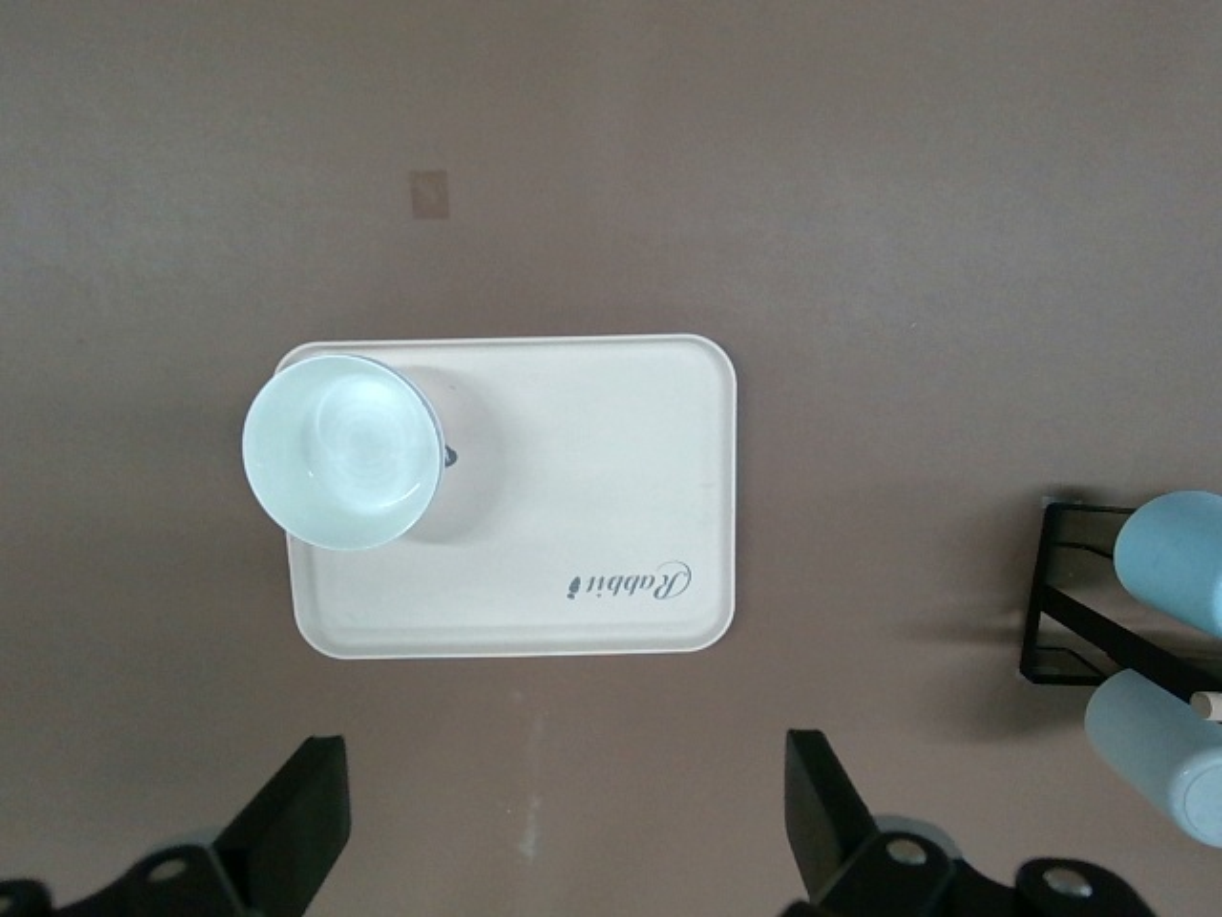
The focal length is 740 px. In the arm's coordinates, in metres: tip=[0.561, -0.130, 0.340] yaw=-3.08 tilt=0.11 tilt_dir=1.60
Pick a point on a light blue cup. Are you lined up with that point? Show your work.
Light blue cup: pixel (340, 438)
Spot straight below the gripper: (603, 459)
Error right in the picture ≈ -0.169 m
Error up in the picture ≈ 0.021 m
Picture right, in the arm's axes = (cos(yaw), sin(yaw)) = (cos(-3.08), sin(-3.08)) = (-0.998, -0.062)
Picture up, in the arm's axes = (-sin(yaw), cos(yaw)) = (0.062, -0.998)
Move = error right · picture right + error up · picture up = -0.169 · (-0.998, -0.062) + 0.021 · (0.062, -0.998) = (0.170, -0.010) m
Target = tip + move = (0.561, -0.130) + (0.170, -0.010) = (0.731, -0.140) m
Distance to move = √(0.170² + (-0.010)²) = 0.170 m
Lined up (within 0.02 m)? 0.170 ≥ 0.02, so no
